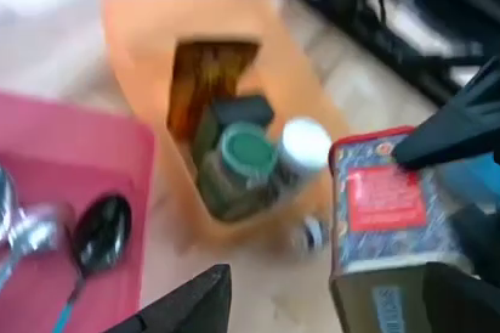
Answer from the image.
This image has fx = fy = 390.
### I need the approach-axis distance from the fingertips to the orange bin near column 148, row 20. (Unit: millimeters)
around 355 millimeters

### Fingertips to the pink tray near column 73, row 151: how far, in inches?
around 12.1 inches

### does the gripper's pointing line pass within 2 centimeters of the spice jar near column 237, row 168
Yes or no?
no

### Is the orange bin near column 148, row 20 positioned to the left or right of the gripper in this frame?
left

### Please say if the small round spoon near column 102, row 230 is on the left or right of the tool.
left

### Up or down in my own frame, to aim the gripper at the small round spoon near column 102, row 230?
down

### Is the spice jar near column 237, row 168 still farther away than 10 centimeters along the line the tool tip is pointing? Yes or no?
yes

